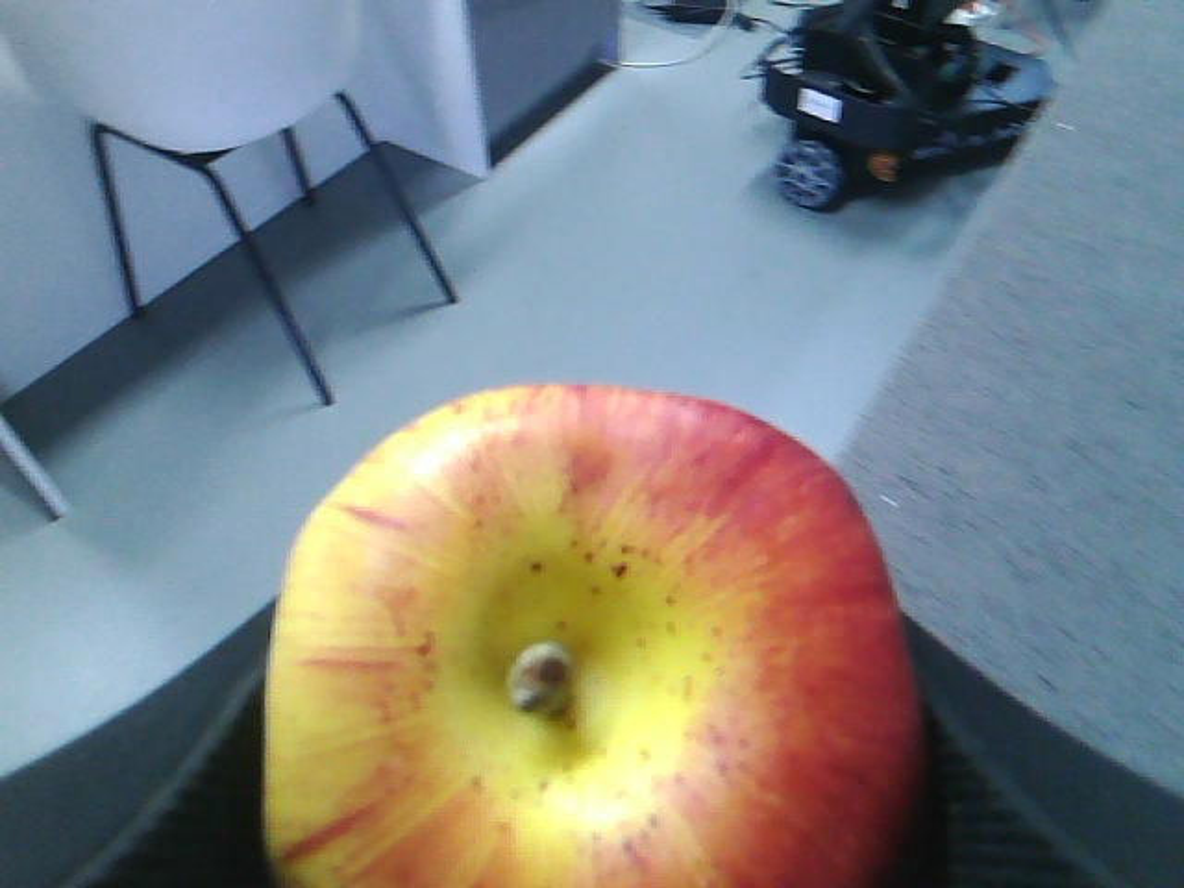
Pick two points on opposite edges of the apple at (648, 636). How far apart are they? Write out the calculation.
Physical size ≈ 5.8 cm
Edges: (274, 636), (903, 636)
Apparent size = 903 − 274 = 629 px
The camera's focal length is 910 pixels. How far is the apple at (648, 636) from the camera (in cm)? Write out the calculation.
Depth = focal length × physical size / apparent size = 910 × 5.8 / 629 = 8.4 cm
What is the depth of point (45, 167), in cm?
158.7
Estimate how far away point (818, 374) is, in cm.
173.2
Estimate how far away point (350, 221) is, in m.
2.08
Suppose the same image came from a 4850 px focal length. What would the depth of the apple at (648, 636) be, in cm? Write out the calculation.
Depth = focal length × physical size / apparent size = 4850 × 5.8 / 629 = 44.7 cm
